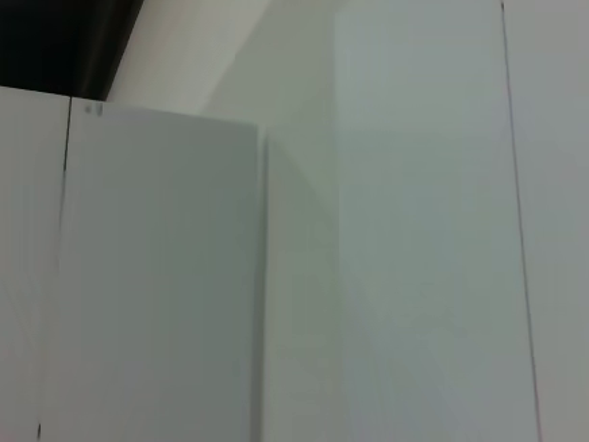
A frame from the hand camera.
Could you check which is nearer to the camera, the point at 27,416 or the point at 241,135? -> It looks like the point at 27,416 is nearer.
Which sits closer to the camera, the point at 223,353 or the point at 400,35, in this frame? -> That would be the point at 400,35.
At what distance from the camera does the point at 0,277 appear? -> Its depth is about 1.48m.
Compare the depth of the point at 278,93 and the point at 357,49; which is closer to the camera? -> The point at 357,49 is closer.
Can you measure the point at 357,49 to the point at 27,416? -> Looks like 0.84m.
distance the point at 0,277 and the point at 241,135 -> Close to 0.53m.
